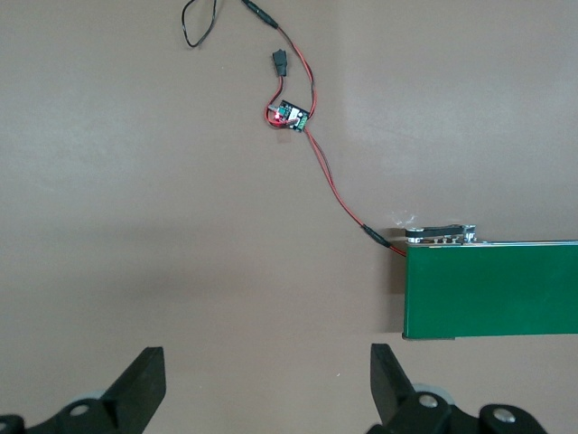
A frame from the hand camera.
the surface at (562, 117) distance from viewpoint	22.8 inches.
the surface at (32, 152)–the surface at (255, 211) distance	14.8 inches.
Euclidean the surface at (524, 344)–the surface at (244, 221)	21.9 inches.
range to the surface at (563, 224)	23.8 inches.
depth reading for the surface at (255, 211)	23.3 inches.
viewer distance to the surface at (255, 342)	24.6 inches.
